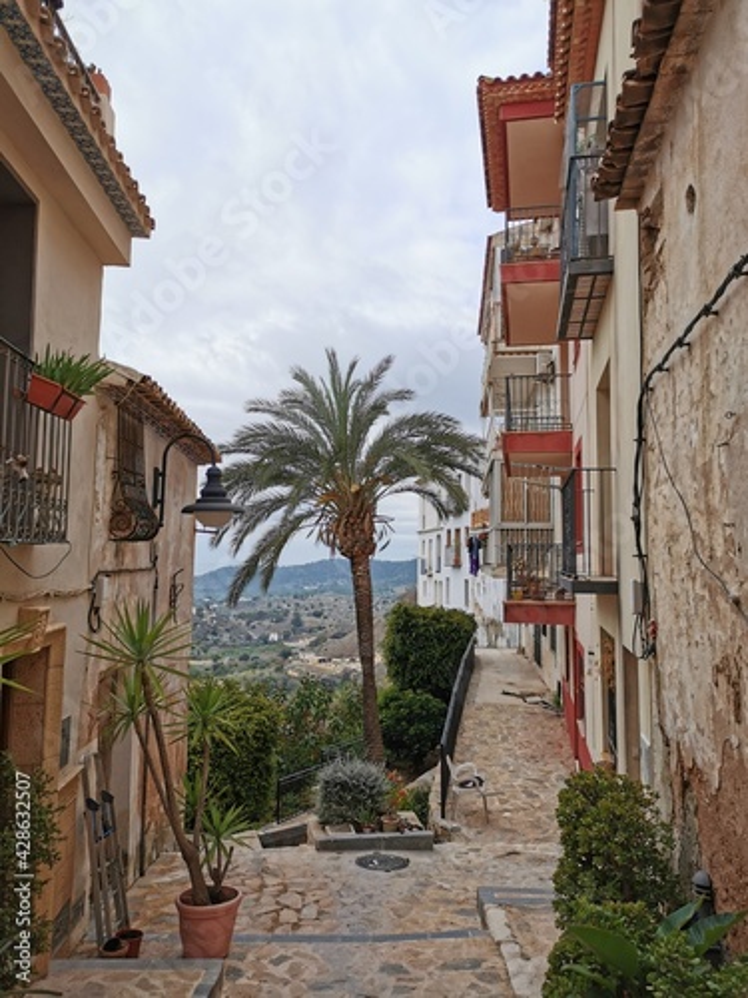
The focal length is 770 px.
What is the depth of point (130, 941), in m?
6.16
